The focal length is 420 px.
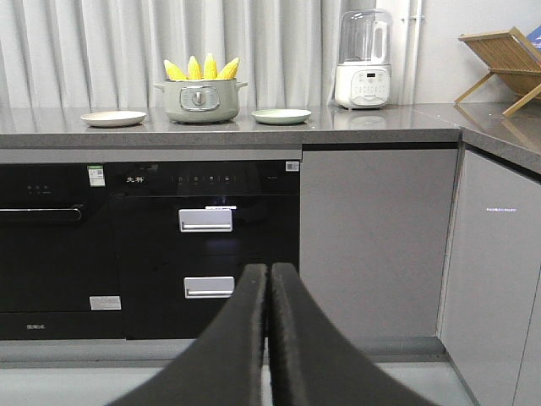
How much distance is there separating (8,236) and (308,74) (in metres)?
1.241

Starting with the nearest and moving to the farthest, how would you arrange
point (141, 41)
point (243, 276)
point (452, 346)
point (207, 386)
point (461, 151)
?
point (207, 386) → point (243, 276) → point (461, 151) → point (452, 346) → point (141, 41)

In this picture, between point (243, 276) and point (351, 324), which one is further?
point (351, 324)

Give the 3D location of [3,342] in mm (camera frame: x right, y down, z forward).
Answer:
(-906, 514, 1431)

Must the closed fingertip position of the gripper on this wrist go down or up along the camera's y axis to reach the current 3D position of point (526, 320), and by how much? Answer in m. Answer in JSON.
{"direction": "down", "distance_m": 0.253}

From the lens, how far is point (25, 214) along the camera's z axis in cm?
125.3

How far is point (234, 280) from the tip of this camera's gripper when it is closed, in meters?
1.293

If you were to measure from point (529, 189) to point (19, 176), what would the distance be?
4.343 ft

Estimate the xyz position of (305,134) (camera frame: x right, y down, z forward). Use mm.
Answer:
(101, -167, 1219)

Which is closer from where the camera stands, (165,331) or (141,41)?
(165,331)

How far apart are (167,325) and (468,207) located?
100.0 centimetres

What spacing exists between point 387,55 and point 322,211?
707 mm

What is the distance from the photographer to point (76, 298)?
4.439 ft

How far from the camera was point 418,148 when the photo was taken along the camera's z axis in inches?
48.82

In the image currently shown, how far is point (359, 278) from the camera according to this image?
137.7 cm

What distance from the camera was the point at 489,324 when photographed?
1103mm

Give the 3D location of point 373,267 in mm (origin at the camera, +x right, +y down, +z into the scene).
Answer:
(332, 248, 1364)

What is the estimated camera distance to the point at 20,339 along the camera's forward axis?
1.396 metres

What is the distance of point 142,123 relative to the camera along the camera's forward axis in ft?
4.573

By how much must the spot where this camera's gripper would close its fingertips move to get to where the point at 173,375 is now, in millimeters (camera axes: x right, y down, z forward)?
(-15, -1, -54)

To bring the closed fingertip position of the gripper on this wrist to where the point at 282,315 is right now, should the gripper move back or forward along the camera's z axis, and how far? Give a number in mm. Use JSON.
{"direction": "back", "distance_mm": 30}

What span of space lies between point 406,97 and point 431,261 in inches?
30.19

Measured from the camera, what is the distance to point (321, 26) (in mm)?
1731

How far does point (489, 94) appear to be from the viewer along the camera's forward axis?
178.5 centimetres

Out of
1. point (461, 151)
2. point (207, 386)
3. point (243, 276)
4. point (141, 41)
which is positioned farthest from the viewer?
point (141, 41)

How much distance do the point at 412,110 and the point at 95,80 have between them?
131.1 cm

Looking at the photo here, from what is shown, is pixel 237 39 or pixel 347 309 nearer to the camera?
pixel 347 309
